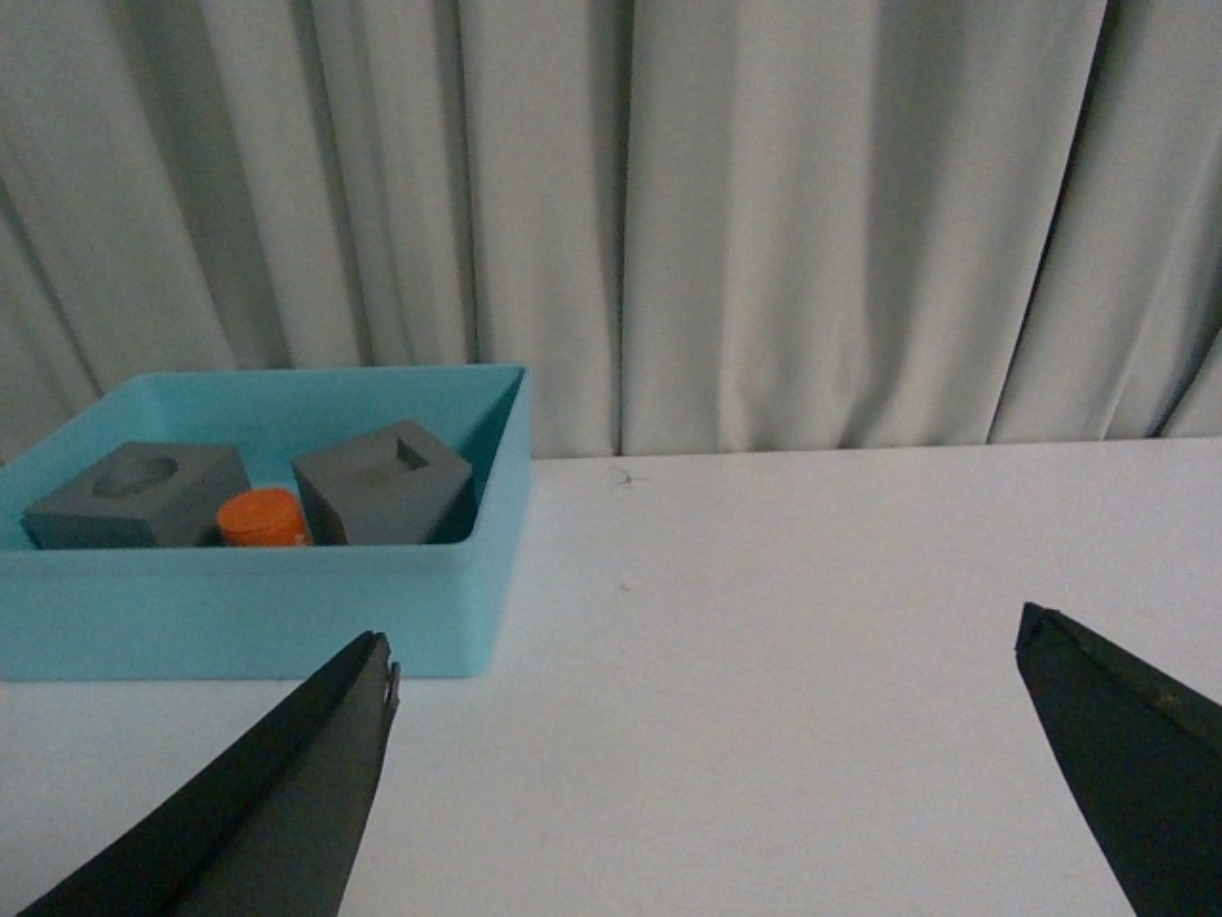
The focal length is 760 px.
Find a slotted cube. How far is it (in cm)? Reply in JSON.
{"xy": [392, 486], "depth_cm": 48.2}
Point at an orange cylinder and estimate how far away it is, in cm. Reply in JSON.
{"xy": [260, 516], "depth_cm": 46.2}
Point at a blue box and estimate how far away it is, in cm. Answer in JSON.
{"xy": [121, 612], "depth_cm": 42.1}
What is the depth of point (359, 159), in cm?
52.5
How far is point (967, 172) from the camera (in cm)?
54.6
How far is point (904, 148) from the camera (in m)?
0.550
